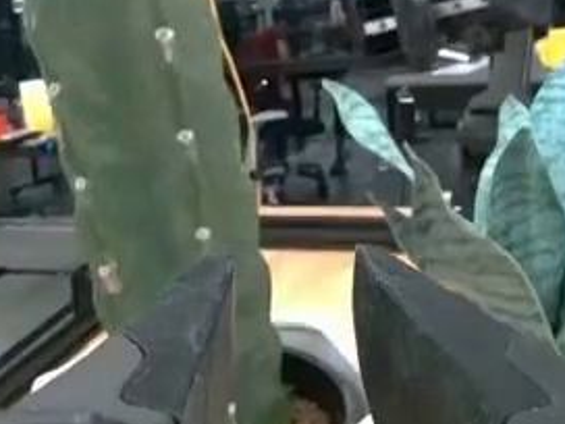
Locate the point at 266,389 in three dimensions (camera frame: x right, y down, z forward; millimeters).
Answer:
(-7, 65, 254)

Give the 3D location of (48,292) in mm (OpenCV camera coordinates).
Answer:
(-982, 332, 2774)

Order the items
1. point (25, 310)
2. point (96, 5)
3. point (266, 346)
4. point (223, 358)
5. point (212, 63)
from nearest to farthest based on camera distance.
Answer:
point (223, 358), point (96, 5), point (212, 63), point (266, 346), point (25, 310)

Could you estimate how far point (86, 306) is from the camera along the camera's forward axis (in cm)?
65.5

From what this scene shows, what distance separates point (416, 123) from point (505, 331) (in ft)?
3.959

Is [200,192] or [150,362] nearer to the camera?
[150,362]

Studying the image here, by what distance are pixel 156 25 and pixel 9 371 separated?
0.448 meters

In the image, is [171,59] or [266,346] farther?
[266,346]

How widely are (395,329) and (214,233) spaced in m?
0.135

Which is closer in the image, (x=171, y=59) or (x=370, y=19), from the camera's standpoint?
(x=171, y=59)

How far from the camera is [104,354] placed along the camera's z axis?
70 mm

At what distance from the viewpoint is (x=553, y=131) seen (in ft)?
1.067

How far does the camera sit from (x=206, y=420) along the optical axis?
0.249 feet

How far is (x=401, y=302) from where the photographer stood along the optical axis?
0.280 feet

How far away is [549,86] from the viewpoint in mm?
329

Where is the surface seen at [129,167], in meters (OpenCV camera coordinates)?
(-0.047, -0.014, 0.203)

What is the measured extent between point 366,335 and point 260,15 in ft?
12.026

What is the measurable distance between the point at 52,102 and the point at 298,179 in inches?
136.37

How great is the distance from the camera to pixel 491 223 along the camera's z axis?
0.291 metres

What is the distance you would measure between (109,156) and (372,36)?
1.349ft

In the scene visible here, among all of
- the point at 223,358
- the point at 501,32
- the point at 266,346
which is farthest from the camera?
the point at 501,32

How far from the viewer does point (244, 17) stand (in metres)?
3.603

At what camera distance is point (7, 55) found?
353.5cm
